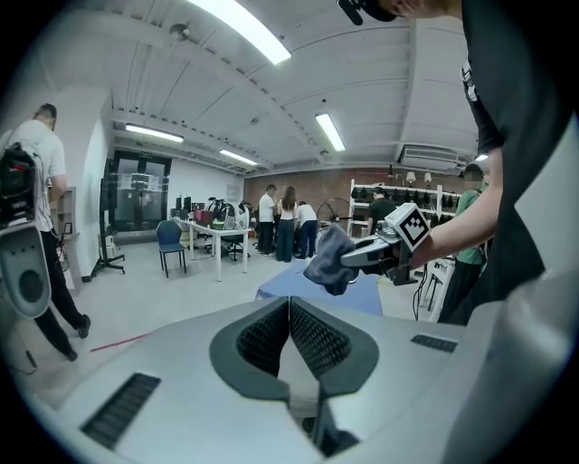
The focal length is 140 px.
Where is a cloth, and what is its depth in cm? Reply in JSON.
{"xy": [327, 271], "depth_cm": 25.6}
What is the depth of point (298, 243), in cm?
382.7
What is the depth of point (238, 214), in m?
2.06
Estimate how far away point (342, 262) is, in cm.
24.7
